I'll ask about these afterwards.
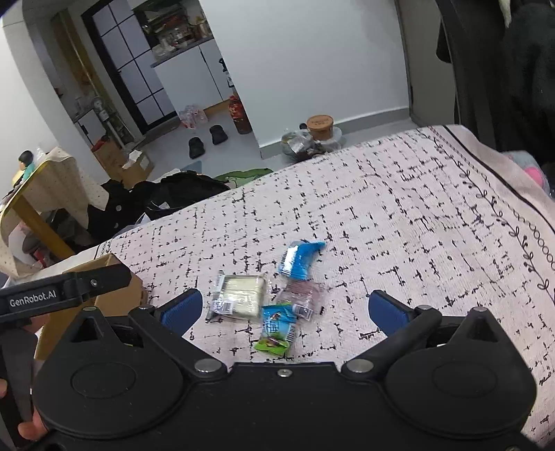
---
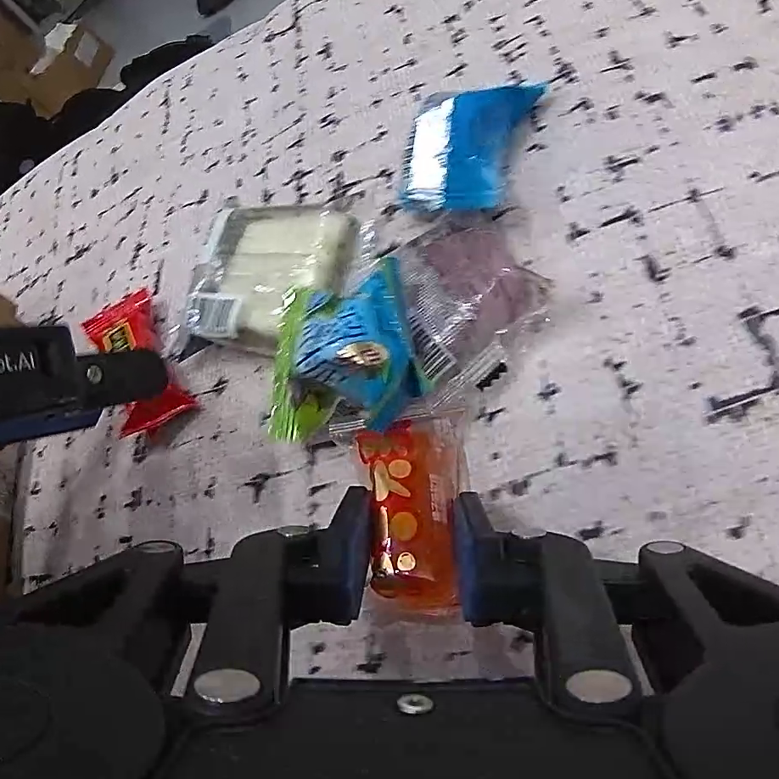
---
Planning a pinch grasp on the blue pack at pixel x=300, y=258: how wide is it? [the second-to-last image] 3.4 cm
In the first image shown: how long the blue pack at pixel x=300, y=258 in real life 4.9 cm
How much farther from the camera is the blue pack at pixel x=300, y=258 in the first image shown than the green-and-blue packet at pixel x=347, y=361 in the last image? 12.9 cm
